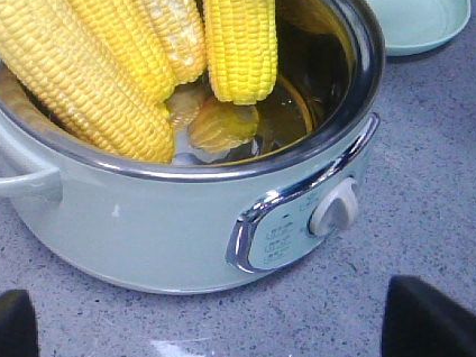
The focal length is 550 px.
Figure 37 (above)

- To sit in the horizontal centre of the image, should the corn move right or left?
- Right.
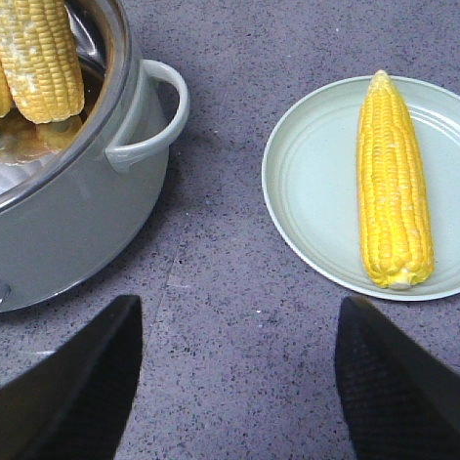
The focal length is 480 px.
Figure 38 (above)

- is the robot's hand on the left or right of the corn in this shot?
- Left.
